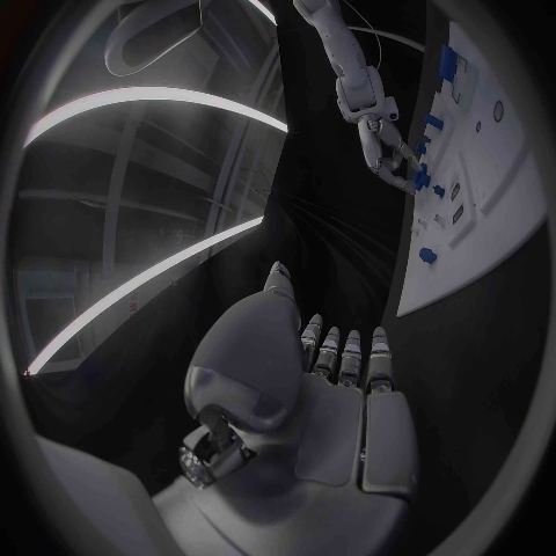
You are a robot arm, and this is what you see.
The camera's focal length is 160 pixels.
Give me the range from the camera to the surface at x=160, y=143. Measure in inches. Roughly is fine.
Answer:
approximately 52 in
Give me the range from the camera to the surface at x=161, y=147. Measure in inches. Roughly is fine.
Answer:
approximately 53 in
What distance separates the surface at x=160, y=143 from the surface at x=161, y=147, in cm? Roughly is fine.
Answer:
approximately 5 cm
